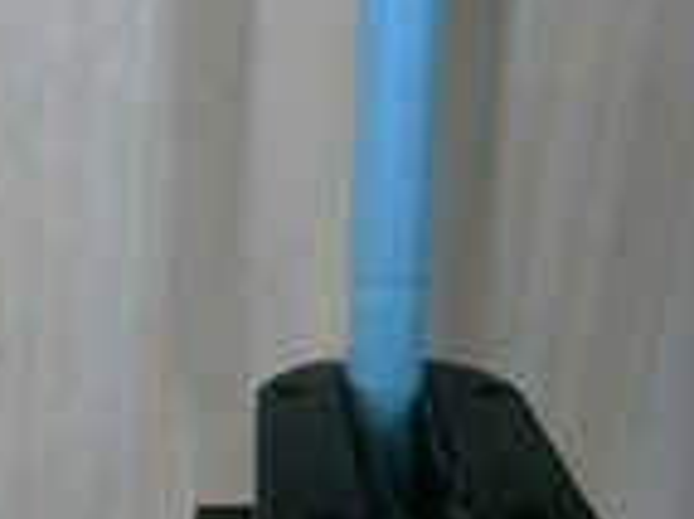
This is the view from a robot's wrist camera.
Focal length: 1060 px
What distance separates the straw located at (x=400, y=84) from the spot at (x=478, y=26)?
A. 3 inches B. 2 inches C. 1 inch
B
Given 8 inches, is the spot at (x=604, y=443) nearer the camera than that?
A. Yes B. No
A
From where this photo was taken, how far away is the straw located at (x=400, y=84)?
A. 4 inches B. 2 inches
A
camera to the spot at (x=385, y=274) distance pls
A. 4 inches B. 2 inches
A
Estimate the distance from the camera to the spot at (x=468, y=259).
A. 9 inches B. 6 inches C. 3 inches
B
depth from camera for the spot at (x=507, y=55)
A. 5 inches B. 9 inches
A
